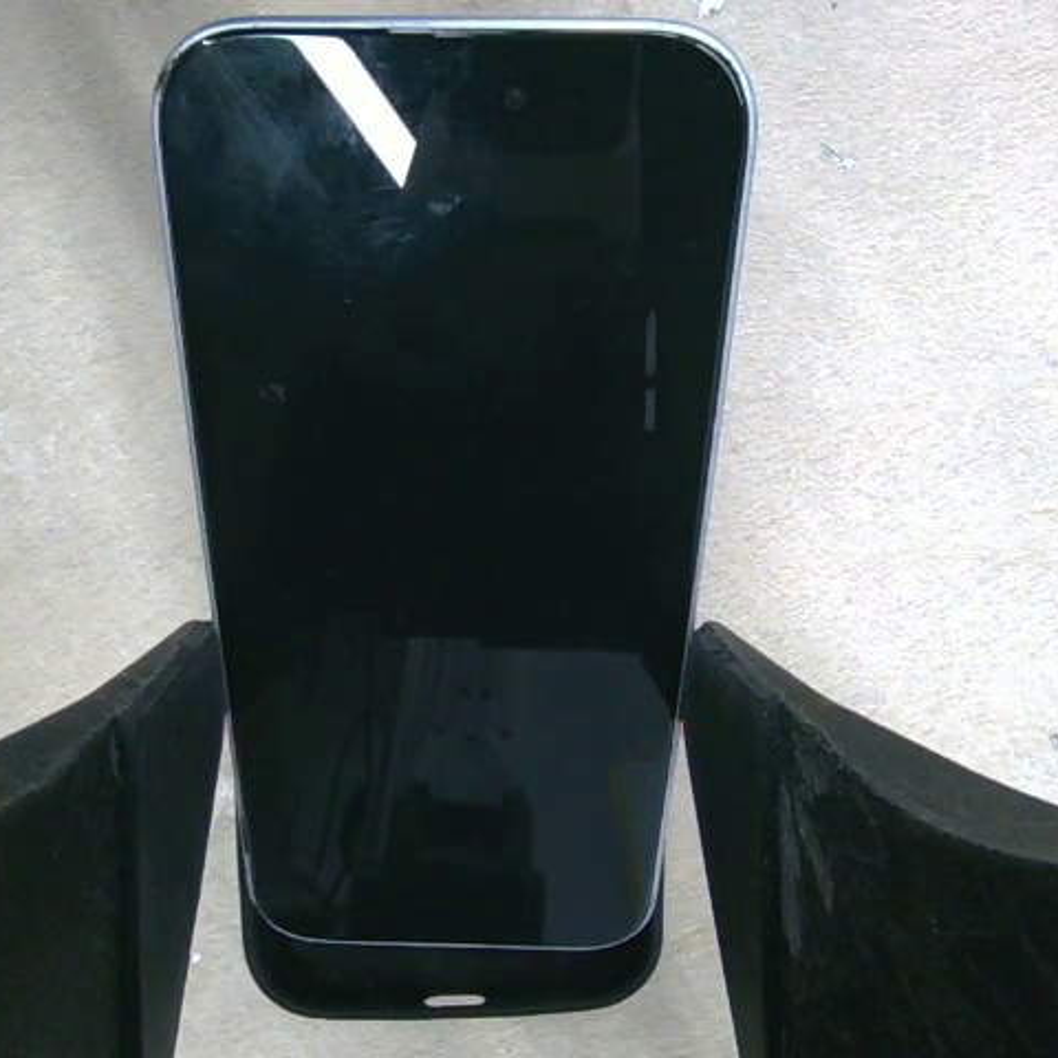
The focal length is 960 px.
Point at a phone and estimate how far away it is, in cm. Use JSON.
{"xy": [459, 186], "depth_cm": 11.1}
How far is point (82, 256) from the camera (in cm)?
17.3
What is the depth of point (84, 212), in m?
0.173
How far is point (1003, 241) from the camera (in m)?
0.175
